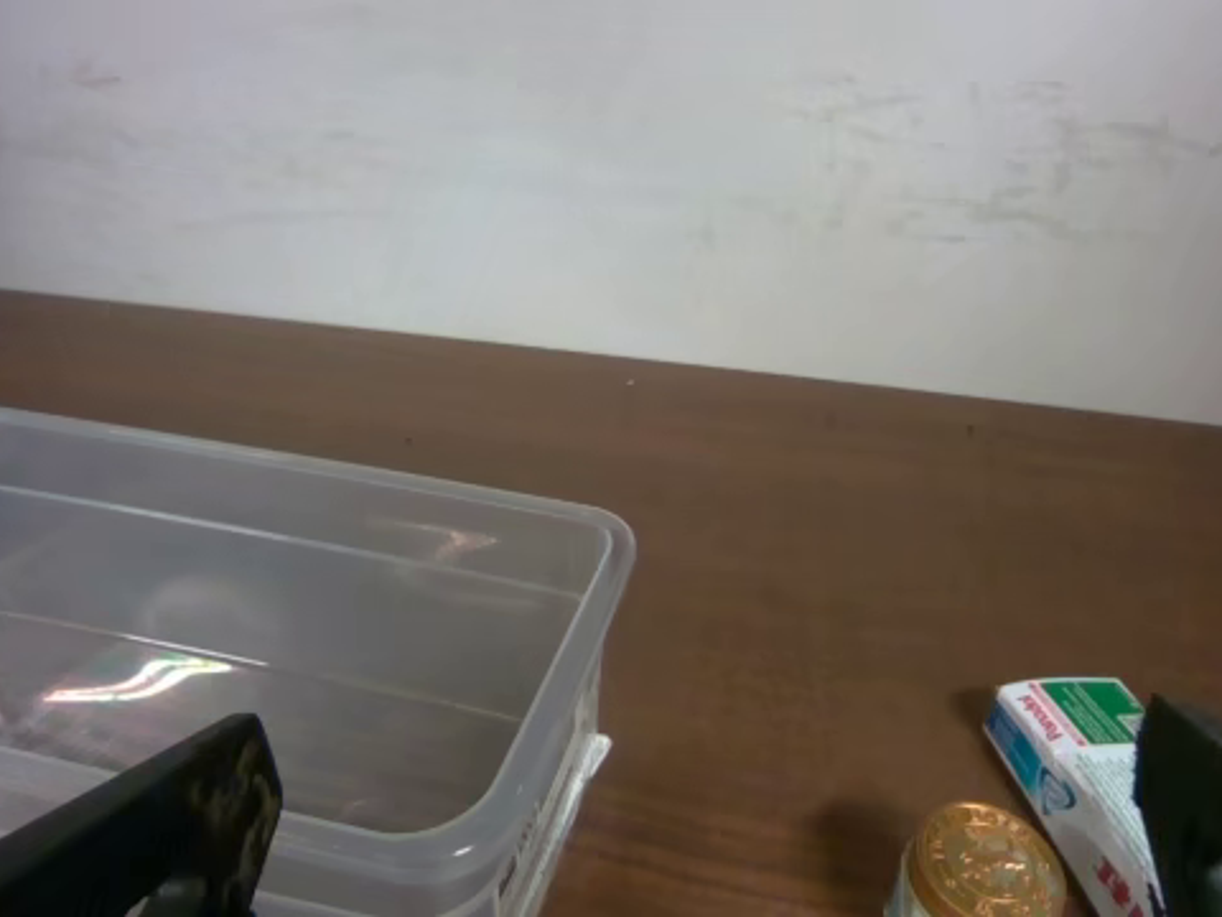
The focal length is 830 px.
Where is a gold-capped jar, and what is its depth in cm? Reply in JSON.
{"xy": [981, 869], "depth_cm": 22.0}
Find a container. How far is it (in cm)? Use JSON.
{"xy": [133, 584], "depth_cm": 33.2}
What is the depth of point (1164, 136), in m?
0.524
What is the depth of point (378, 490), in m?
0.281
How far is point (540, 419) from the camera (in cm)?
54.7
